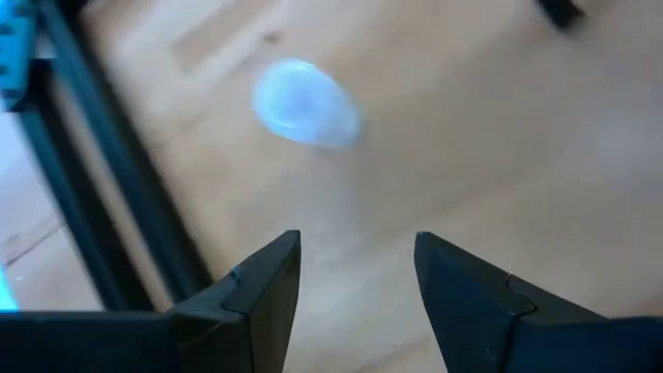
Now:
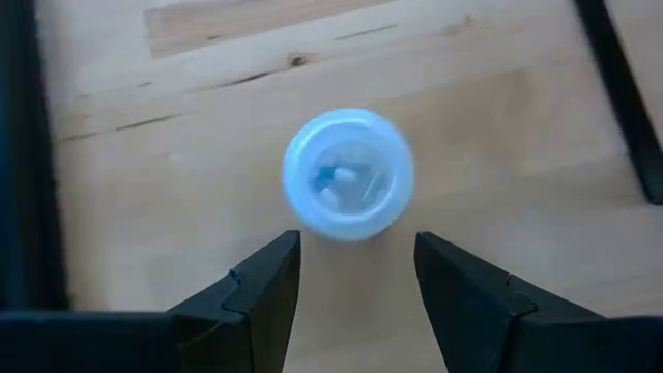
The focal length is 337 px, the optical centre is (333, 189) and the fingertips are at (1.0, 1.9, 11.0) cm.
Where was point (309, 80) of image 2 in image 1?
[283, 50]
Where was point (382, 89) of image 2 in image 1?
[328, 40]
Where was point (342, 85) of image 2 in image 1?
[306, 44]
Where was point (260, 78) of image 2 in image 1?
[252, 61]
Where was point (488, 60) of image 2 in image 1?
out of view
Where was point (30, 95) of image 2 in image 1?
[126, 126]
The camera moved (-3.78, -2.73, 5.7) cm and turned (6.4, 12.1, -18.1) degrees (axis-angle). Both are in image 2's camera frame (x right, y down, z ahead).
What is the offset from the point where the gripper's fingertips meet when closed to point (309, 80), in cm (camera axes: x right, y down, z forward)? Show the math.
In image 1: (283, 50)
Lens distortion: small
Corrected for the turn = (283, 50) rotated by (-6.4, -12.1, 18.1) degrees = (253, 68)
Disparity in x = 253 − 309 = -56 px
Pixels from centre = 253 − 333 = -80 px
Depth = (focal length × move right − pixels from centre × move ahead) ÷ disparity = (337 × (-3.78) − (-80) × 5.7) ÷ (-56) = (-1273.86 − (-456)) ÷ (-56) = -817.86 ÷ (-56) = 14.6 cm
Right of the camera = (x − centre x) × depth ÷ focal length = (309 − 333) × 14.6 ÷ 337 = -1.0 cm
Down from the camera = (y − centre y) × depth ÷ focal length = (80 − 189) × 14.6 ÷ 337 = -4.7 cm
Offset = (right, down, depth) − fingertips = (-1.0, -4.7, 14.6) − (1.0, 1.9, 11.0) = (-2.0, -6.6, 3.6) cm
Would closing now pinch that exact spot? no
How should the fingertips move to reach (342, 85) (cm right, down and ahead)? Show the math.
In image 1: (306, 44)
Lens distortion: small
Corrected for the turn = (306, 44) rotated by (-6.4, -12.1, 18.1) degrees = (277, 71)
Disparity in x = 277 − 342 = -65 px
Pixels from centre = 277 − 333 = -56 px
Depth = (focal length × move right − pixels from centre × move ahead) ÷ disparity = (337 × (-3.78) − (-56) × 5.7) ÷ (-65) = (-1273.86 − (-319.2)) ÷ (-65) = -954.66 ÷ (-65) = 14.7 cm
Right of the camera = (x − centre x) × depth ÷ focal length = (342 − 333) × 14.7 ÷ 337 = 0.4 cm
Down from the camera = (y − centre y) × depth ÷ focal length = (85 − 189) × 14.7 ÷ 337 = -4.5 cm
Offset = (right, down, depth) − fingertips = (0.4, -4.5, 14.7) − (1.0, 1.9, 11.0) = (-0.6, -6.4, 3.7) cm
Would closing now pinch that exact spot? no
